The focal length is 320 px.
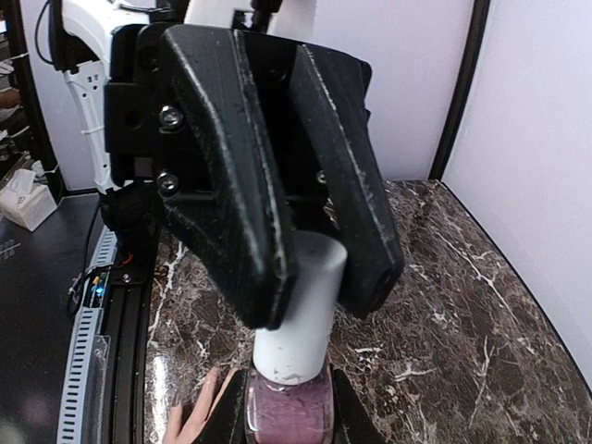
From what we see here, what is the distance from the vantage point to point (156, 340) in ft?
1.36

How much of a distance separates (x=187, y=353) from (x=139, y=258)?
0.21 meters

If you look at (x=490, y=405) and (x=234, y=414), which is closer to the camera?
(x=234, y=414)

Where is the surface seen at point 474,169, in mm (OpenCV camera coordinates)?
(477, -135, 707)

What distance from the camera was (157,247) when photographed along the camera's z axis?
0.56 m

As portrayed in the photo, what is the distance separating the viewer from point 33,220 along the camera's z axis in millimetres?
547

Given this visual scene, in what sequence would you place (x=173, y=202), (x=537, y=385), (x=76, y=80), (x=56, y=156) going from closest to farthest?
1. (x=173, y=202)
2. (x=76, y=80)
3. (x=537, y=385)
4. (x=56, y=156)

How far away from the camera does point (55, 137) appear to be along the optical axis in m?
0.57

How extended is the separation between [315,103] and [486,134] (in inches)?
30.19

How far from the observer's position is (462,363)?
404 mm

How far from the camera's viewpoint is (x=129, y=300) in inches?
18.12

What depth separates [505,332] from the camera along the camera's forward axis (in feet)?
1.45

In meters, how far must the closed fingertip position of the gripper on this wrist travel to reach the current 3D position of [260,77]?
0.10

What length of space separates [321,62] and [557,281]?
26.54 inches

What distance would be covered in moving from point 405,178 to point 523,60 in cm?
46.8

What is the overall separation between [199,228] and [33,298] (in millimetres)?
578

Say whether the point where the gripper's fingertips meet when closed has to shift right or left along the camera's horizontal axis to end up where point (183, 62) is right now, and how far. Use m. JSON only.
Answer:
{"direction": "left", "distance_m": 0.024}

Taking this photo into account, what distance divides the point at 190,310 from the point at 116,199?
20.5cm

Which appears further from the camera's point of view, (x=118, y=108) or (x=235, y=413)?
(x=118, y=108)

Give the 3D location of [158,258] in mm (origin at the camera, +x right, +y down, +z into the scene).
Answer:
(-230, 64, 535)

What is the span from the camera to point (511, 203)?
0.59m

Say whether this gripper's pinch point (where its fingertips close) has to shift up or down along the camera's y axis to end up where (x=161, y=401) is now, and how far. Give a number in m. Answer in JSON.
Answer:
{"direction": "down", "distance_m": 0.180}

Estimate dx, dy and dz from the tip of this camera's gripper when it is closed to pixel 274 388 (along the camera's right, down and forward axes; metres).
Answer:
(-0.003, -0.014, -0.029)

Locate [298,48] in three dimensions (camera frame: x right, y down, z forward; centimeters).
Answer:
(0.3, -5.3, 8.7)

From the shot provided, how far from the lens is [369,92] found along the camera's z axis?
0.68 meters

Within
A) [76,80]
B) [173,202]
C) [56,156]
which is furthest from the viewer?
[56,156]

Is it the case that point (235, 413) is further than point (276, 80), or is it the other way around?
point (276, 80)
